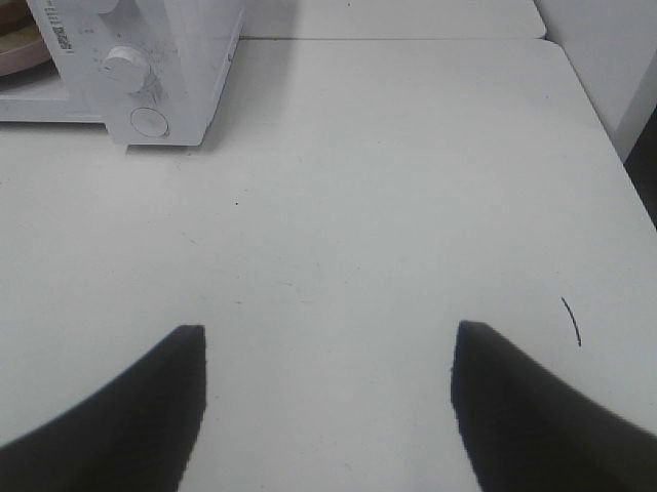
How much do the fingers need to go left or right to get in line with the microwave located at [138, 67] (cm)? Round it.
Left: 15 cm.

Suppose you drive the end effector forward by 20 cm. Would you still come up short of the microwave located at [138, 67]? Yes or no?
Yes.

